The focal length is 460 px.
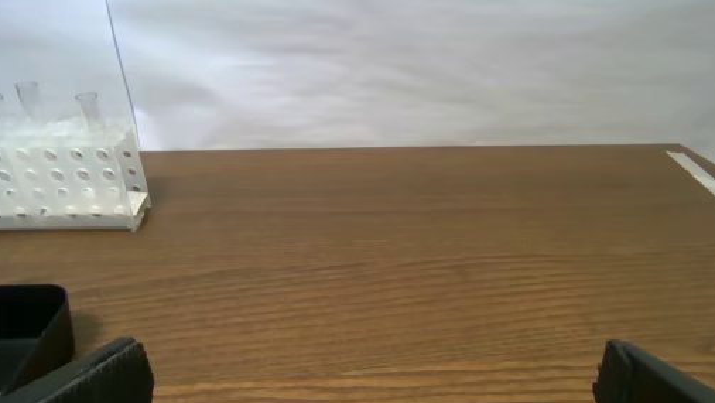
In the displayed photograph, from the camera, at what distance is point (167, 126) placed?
603 millimetres

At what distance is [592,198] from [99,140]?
515 mm

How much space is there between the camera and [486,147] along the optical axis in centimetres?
65.1

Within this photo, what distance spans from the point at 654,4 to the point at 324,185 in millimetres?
471

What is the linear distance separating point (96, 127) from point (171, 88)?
165mm

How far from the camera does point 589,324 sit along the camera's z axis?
347 millimetres

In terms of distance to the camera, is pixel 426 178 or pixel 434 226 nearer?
pixel 434 226

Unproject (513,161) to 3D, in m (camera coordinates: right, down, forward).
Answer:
(0.208, -0.052, 0.610)

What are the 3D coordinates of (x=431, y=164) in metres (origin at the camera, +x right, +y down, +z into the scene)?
(0.097, -0.047, 0.599)

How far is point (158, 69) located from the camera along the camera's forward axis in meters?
0.567

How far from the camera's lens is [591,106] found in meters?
0.636

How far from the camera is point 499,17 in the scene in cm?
56.6

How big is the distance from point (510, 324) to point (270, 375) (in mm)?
182

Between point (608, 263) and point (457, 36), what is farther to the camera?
point (457, 36)

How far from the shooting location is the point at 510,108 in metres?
0.628

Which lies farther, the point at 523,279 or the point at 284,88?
the point at 284,88

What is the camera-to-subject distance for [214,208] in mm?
491
